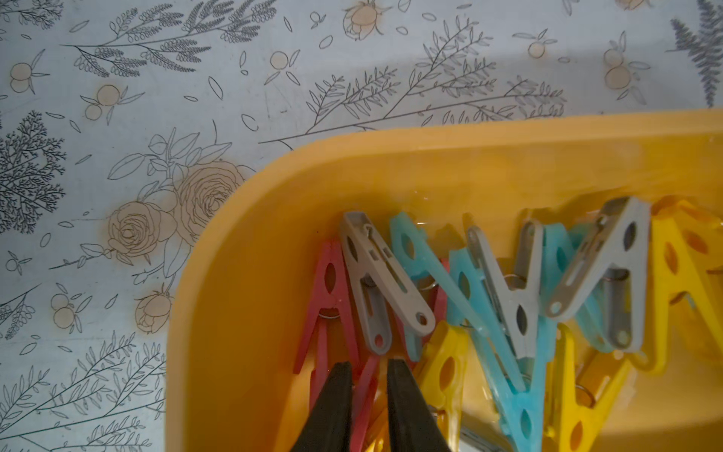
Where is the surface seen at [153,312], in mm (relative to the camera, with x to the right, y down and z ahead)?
(-102, 39, 123)

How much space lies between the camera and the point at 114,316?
0.12 m

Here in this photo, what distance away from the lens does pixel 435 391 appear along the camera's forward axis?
0.10m

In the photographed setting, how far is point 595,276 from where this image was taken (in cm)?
10.1

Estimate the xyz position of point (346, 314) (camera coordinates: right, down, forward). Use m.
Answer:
(-0.008, 0.037, 0.114)

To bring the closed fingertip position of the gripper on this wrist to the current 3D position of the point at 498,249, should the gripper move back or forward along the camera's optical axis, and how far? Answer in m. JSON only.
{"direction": "forward", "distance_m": 0.024}

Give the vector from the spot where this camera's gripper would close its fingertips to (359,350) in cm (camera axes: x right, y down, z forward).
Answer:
(-0.2, 0.1, 1.8)

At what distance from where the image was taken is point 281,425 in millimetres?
122

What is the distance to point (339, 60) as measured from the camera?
0.13 m

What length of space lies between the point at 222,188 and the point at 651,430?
0.722 ft

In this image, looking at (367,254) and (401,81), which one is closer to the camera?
(367,254)

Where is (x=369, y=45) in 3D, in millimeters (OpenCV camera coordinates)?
(3, -84, 126)

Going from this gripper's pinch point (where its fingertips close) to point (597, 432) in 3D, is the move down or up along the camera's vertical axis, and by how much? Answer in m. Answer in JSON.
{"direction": "down", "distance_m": 0.031}

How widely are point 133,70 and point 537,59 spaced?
203 mm

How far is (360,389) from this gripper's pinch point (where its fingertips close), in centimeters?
2.1

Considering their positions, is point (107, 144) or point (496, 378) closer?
point (496, 378)

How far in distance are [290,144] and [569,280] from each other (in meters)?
0.14

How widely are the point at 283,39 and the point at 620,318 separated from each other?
0.629 ft

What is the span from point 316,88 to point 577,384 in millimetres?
177

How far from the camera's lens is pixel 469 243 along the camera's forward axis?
116mm

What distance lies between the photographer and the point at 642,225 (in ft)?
0.33

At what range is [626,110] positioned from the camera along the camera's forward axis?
0.398ft

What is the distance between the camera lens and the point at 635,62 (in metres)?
0.12

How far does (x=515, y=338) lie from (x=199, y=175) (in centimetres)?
15.9
